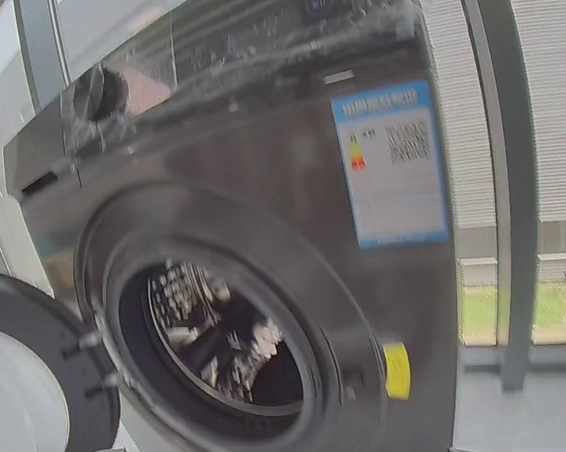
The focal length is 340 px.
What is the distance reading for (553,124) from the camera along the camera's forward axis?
662 millimetres

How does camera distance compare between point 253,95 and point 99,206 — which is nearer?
point 253,95

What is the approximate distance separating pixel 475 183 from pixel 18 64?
2.01m

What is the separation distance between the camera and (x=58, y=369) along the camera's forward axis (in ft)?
1.36

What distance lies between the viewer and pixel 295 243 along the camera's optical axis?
0.28 metres

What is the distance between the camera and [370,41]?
0.21 m

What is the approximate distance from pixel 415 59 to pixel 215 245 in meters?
0.23

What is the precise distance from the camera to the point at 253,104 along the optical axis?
258 mm

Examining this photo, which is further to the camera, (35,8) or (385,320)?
(35,8)

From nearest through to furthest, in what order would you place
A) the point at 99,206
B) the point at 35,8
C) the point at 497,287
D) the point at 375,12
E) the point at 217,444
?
the point at 375,12 < the point at 99,206 < the point at 217,444 < the point at 497,287 < the point at 35,8

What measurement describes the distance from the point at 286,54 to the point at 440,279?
0.639 ft

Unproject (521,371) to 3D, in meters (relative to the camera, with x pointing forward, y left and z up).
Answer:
(0.703, -0.610, -0.348)

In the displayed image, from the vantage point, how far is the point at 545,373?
75.1 cm

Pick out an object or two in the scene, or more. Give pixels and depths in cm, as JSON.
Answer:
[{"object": "open door", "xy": [1, 302], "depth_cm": 38.0}]

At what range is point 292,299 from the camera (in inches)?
12.20

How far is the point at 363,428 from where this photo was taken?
31.3 cm

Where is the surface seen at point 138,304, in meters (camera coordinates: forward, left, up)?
(0.470, 0.213, -0.111)

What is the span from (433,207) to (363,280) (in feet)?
0.26
